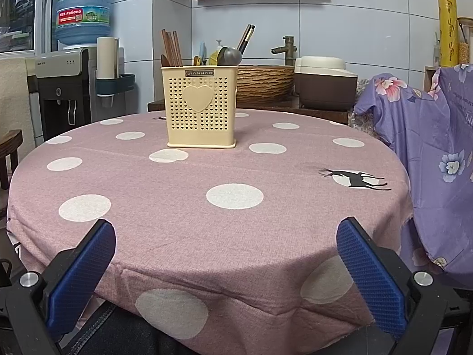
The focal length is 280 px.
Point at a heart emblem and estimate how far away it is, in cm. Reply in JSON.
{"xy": [198, 97], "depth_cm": 50.7}
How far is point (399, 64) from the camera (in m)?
1.19
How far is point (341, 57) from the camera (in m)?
1.28
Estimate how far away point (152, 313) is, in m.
0.22
